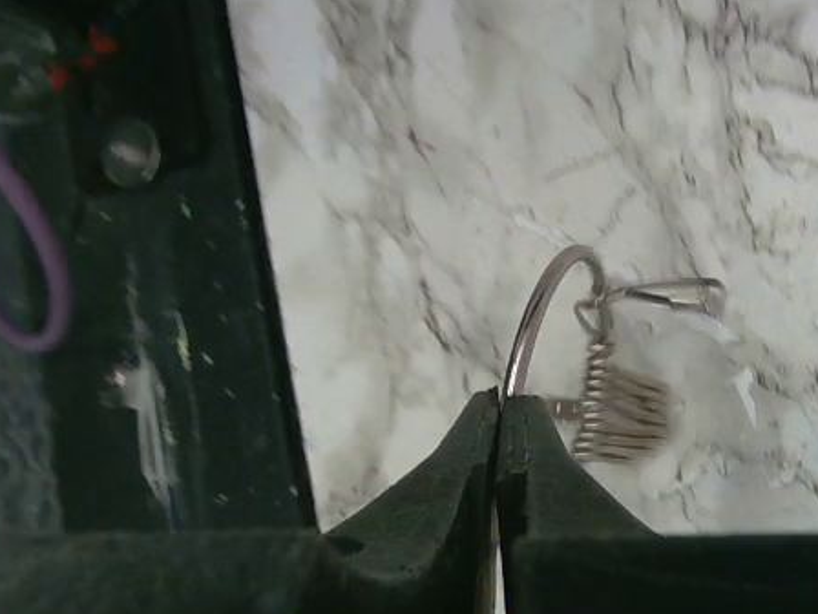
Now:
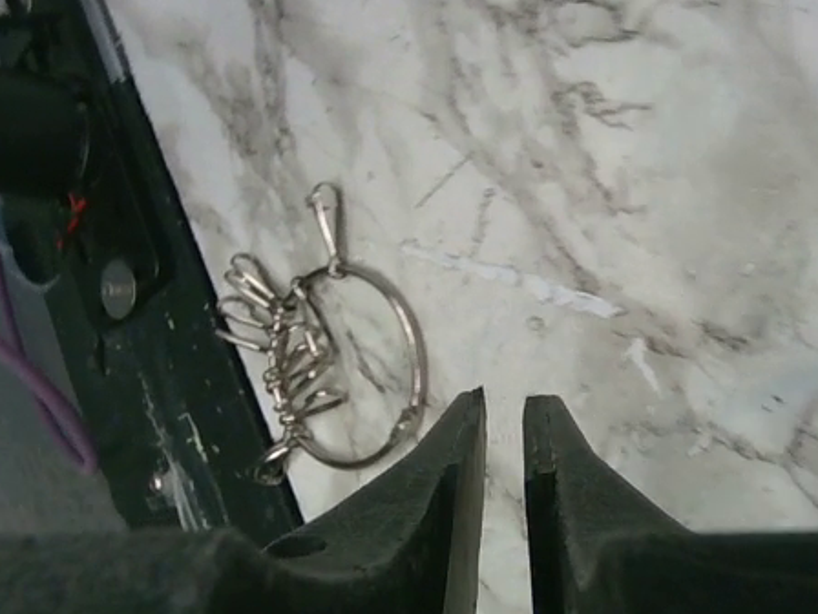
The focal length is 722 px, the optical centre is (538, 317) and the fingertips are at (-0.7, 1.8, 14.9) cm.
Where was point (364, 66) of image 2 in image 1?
[520, 22]
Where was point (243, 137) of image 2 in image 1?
[346, 43]
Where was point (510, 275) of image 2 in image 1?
[630, 275]
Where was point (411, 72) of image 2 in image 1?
[575, 46]
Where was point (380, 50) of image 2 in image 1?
[545, 12]
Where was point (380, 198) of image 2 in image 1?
[502, 157]
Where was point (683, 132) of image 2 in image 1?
out of view
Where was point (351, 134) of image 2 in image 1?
[485, 83]
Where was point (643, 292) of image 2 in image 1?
[766, 329]
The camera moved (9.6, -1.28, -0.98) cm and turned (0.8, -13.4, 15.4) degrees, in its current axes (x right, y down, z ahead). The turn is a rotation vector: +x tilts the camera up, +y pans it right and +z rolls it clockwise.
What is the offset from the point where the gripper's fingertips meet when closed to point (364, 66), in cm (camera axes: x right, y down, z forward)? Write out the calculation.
Same point in image 1: (520, 22)
Lens distortion: small
Without the rotation = (520, 22) rotated by (-0.8, 13.4, -15.4) degrees = (611, 24)
Disparity in x = 611 − 364 = 247 px
Pixels from centre = 611 − 538 = 73 px
Depth = (focal length × move right − pixels from centre × move ahead) / disparity = (722 × 9.6 − 73 × (-0.98)) / 247 = (6931.2 − (-71.54)) / 247 = 7002.74 / 247 = 28.4 cm
Right of the camera = (x − centre x) × depth / focal length = (364 − 538) × 28.4 / 722 = -6.8 cm
Down from the camera = (y − centre y) × depth / focal length = (66 − 317) × 28.4 / 722 = -9.9 cm
Offset = (right, down, depth) − fingertips = (-6.8, -9.9, 28.4) − (-0.7, 1.8, 14.9) = (-6.1, -11.7, 13.5) cm
Between the fingers? no
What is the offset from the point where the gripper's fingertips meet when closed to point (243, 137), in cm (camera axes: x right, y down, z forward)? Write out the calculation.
Same point in image 1: (346, 43)
Lens distortion: small
Without the rotation = (346, 43) rotated by (-0.8, 13.4, -15.4) degrees = (457, 102)
Disparity in x = 457 − 243 = 214 px
Pixels from centre = 457 − 538 = -81 px
Depth = (focal length × move right − pixels from centre × move ahead) / disparity = (722 × 9.6 − (-81) × (-0.98)) / 214 = (6931.2 − 79.38) / 214 = 6851.82 / 214 = 32.0 cm
Right of the camera = (x − centre x) × depth / focal length = (243 − 538) × 32.0 / 722 = -13.1 cm
Down from the camera = (y − centre y) × depth / focal length = (137 − 317) × 32.0 / 722 = -8.0 cm
Offset = (right, down, depth) − fingertips = (-13.1, -8.0, 32.0) − (-0.7, 1.8, 14.9) = (-12.4, -9.8, 17.1) cm
Between the fingers? no
